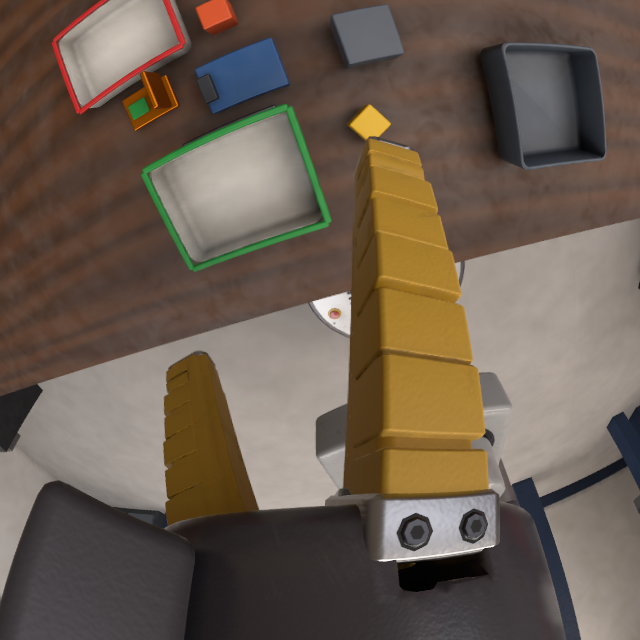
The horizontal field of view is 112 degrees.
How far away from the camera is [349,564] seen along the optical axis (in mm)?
30

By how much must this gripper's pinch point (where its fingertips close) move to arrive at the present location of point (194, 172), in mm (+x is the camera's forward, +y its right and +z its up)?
(116, -118, 135)

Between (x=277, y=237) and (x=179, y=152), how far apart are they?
10.9 centimetres

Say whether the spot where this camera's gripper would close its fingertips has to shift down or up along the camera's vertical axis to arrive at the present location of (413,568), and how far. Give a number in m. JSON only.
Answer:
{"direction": "down", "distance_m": 0.043}

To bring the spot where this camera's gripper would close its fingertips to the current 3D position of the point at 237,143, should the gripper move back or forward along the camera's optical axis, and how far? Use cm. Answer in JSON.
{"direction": "forward", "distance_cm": 10.4}

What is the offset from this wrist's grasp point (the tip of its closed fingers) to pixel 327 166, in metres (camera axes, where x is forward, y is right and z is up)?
(0.166, 0.002, 0.158)

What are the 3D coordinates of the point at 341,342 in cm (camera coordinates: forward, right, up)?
(154.7, 10.2, -10.7)

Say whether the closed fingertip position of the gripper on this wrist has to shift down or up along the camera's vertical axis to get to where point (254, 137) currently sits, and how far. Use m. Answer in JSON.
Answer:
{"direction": "up", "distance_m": 0.157}

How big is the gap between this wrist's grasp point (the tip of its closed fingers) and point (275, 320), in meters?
1.341

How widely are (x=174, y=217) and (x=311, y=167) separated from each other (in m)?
0.129

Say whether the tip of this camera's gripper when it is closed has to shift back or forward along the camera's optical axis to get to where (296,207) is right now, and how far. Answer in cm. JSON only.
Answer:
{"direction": "forward", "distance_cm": 14.0}

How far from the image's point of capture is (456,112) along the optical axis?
268 millimetres

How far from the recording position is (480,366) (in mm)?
1672

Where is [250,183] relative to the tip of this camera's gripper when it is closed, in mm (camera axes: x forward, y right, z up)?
(126, -67, 123)

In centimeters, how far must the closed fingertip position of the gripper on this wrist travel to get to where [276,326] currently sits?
136.1

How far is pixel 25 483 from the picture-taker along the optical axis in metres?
2.425

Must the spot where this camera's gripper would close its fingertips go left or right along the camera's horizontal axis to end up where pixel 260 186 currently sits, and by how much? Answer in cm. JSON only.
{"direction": "left", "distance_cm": 5.8}

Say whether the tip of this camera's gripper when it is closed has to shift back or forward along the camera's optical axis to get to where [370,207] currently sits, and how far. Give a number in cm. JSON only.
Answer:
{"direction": "back", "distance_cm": 7.4}

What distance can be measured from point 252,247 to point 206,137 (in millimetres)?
101

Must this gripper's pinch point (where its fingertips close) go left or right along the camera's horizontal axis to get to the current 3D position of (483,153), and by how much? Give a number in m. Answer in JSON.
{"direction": "right", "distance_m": 0.172}
